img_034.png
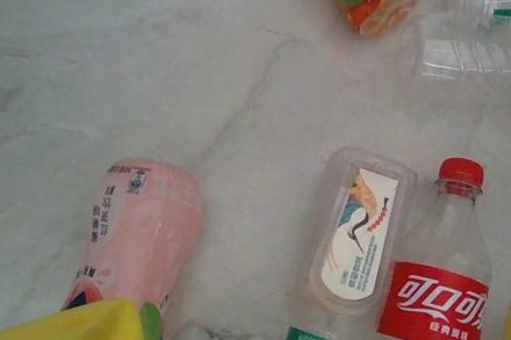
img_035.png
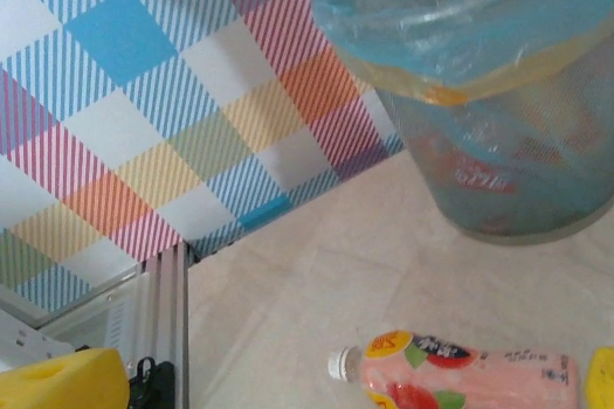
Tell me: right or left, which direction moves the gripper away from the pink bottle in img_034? Right.
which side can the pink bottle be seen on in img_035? Right.
